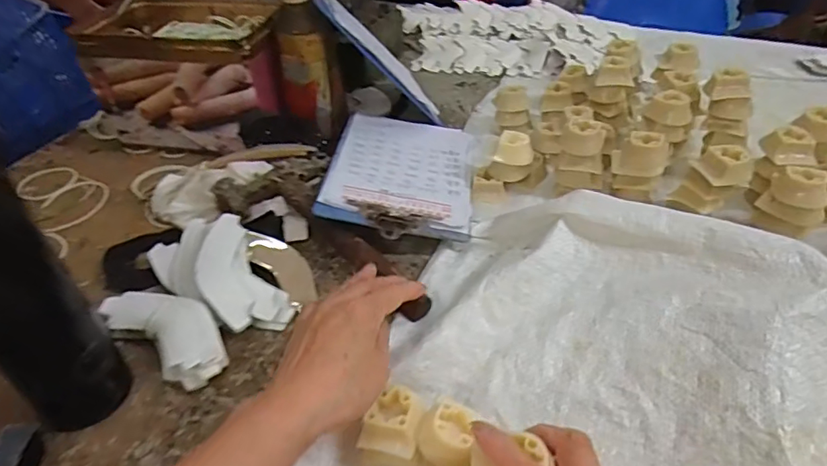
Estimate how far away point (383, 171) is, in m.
0.565
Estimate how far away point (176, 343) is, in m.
0.413
